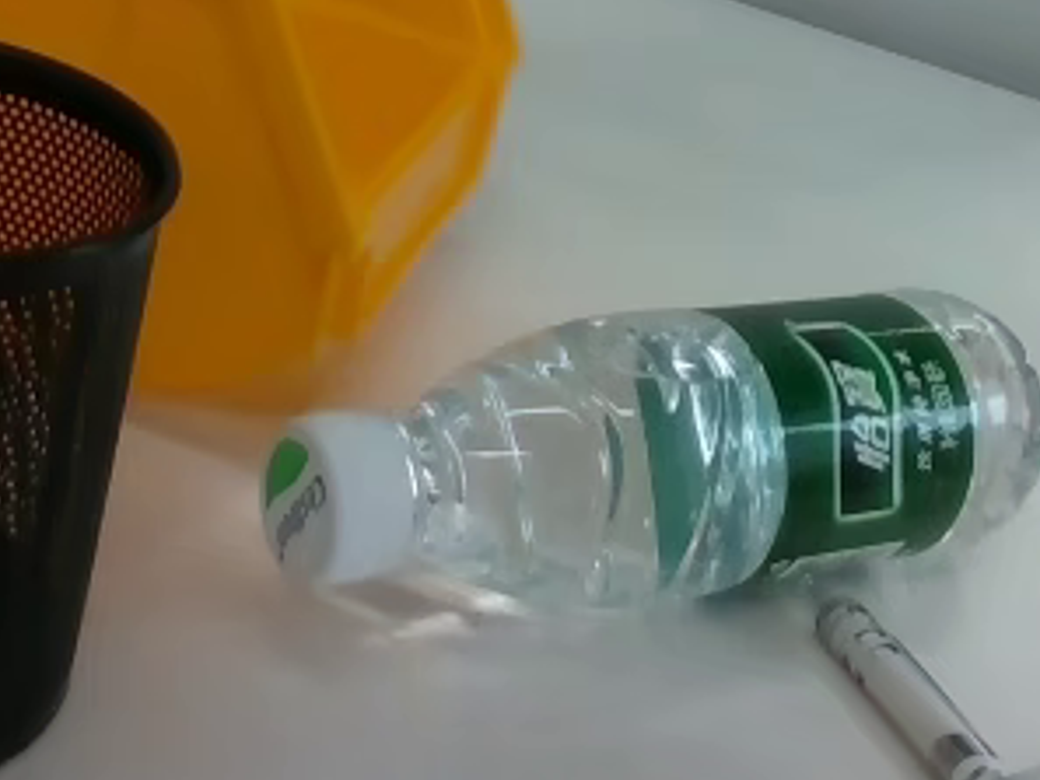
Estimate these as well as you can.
Q: Pulling the cap near (334, 484) toward the side edge of the photo it's closest to: right or left? Format: JSON
A: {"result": "left"}
Q: As a diptych made by cutting this image in two, which panel omits the cap near (334, 484), left or right? Format: JSON
A: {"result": "right"}
